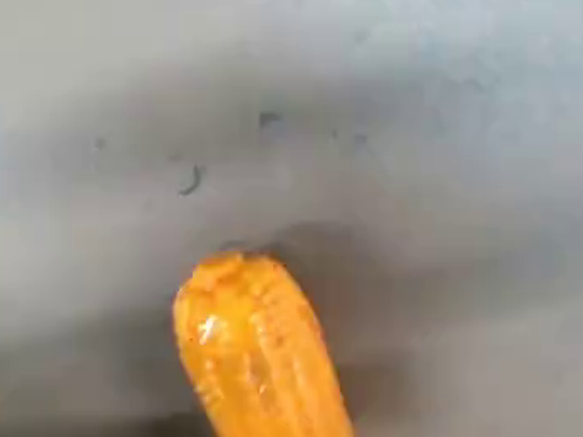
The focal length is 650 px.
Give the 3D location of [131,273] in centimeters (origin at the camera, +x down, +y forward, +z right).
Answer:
(2.1, 23.8, -6.0)

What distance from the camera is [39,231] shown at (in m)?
0.24

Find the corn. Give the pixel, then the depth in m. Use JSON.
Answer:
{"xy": [263, 399], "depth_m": 0.199}

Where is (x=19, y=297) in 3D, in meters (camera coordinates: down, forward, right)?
(0.031, 0.245, -0.107)

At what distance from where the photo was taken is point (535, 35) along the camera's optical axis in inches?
8.25

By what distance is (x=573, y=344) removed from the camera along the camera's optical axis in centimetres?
22.8

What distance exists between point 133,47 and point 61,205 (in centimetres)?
6.3

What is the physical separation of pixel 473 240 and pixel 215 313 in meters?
0.09

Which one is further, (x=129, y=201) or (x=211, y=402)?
(x=129, y=201)

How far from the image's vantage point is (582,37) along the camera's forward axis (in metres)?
0.21

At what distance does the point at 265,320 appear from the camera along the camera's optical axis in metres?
0.20

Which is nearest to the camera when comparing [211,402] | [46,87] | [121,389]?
[211,402]

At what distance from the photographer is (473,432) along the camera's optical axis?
23.9cm

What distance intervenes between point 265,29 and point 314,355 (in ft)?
0.35

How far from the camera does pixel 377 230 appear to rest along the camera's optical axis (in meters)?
0.23

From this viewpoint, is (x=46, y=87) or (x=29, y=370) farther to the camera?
(x=29, y=370)

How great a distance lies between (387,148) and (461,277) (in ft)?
0.17

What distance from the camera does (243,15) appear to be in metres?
0.22
